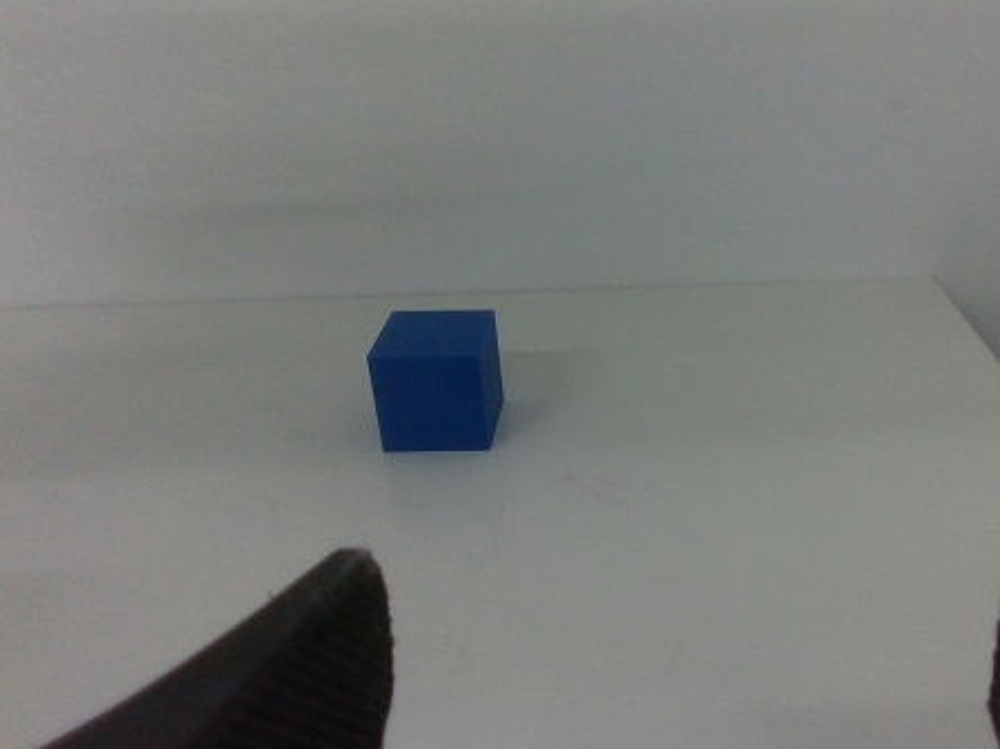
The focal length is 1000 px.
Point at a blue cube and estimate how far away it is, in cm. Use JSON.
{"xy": [434, 358], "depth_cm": 45.3}
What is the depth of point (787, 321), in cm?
60.0
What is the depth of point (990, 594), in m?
0.366
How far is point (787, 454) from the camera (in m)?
0.461
